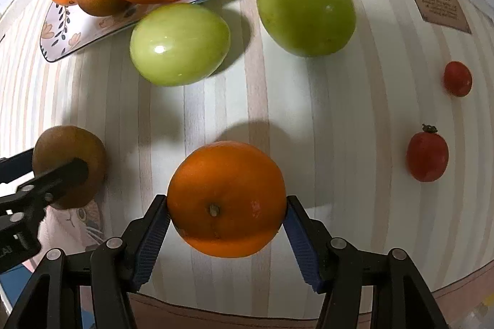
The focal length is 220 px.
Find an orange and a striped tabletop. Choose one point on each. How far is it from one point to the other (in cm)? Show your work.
Orange: pixel (227, 197), depth ≈ 9.2 cm
Striped tabletop: pixel (299, 114), depth ≈ 13.1 cm
Difference across the image ≈ 6.0 cm
Depth difference = 13.1 - 9.2 = 3.9 cm
Straight-line distance = sqrt(difference across the image^2 + depth difference^2) = sqrt(6.0^2 + 3.9^2) = 7.2 cm
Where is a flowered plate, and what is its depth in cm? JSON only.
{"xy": [62, 41], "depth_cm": 18.4}
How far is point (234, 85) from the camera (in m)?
0.14
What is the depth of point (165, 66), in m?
0.11
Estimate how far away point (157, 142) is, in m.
0.16
